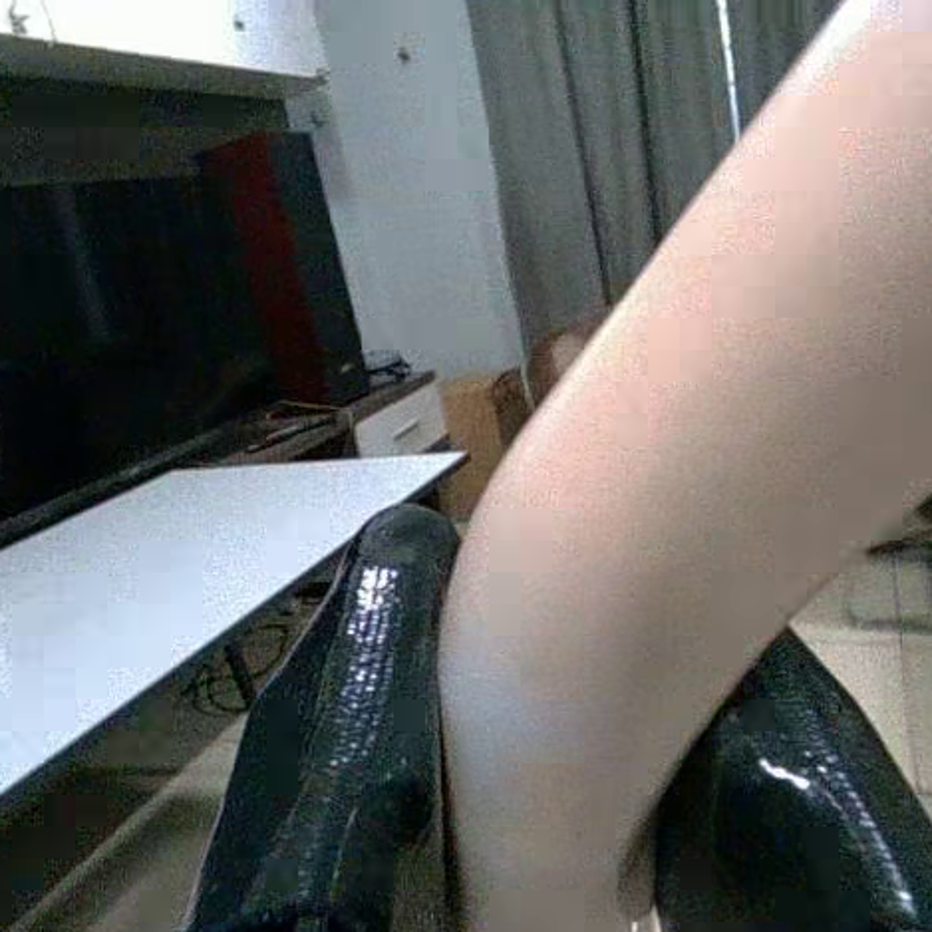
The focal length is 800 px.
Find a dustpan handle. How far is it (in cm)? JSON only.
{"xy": [716, 495], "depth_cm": 5.5}
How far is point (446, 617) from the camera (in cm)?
6.7
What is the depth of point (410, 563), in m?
0.07
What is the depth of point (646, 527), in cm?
5.6
